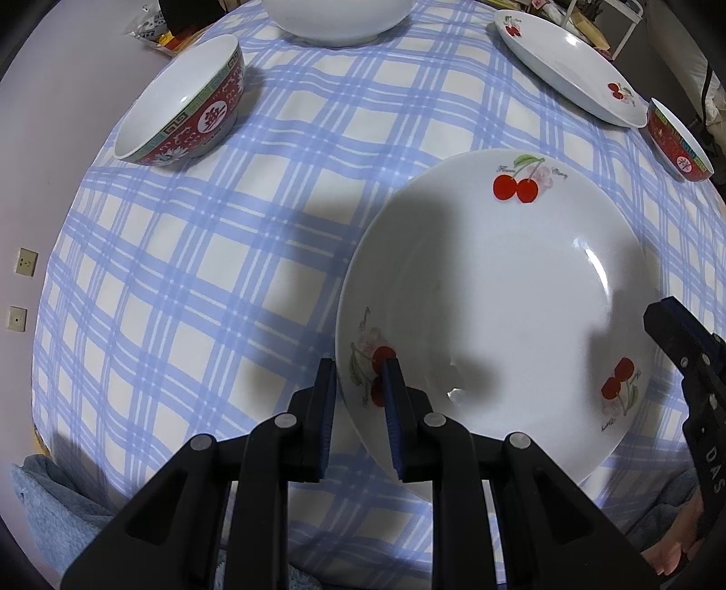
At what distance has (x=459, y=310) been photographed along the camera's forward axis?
134 mm

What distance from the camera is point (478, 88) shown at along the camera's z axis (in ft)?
0.485

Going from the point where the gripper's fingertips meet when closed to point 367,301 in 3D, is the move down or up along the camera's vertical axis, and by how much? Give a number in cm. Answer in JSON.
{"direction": "up", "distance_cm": 3.2}

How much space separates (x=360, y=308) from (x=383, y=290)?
1.4cm

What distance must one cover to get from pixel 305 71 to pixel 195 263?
0.164 metres

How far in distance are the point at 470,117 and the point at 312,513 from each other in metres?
0.266

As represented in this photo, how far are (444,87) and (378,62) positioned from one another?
2.23 inches

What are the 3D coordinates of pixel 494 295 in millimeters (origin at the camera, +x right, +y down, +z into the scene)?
(70, 0, 134)

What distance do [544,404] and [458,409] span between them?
55 mm

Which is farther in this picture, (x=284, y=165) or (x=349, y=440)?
(x=284, y=165)

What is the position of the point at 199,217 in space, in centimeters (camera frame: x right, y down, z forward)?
(-10.1, -4.9, 15.2)

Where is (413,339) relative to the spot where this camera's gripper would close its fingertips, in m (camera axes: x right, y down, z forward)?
(0.026, -0.014, 0.001)

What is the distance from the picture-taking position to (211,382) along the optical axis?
139 mm

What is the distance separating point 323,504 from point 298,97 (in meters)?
0.262

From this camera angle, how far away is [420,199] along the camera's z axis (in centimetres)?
11.9

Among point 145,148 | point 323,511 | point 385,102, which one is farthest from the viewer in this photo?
point 385,102

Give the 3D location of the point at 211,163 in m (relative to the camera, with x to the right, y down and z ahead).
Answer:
(-0.099, -0.089, 0.155)

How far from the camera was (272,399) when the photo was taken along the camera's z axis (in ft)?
0.441

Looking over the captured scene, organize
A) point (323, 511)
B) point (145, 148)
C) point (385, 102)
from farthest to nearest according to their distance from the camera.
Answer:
point (385, 102), point (323, 511), point (145, 148)

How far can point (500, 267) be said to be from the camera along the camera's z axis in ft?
0.439

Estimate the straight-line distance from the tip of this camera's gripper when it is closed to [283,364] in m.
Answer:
0.039

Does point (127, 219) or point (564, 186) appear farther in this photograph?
point (127, 219)

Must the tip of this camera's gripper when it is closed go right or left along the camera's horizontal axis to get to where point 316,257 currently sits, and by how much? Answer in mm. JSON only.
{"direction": "left", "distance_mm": 22}

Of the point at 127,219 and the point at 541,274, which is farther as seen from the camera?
the point at 127,219

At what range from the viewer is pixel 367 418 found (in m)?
0.114

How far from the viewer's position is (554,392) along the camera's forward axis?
125mm

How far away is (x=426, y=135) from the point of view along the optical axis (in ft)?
0.483
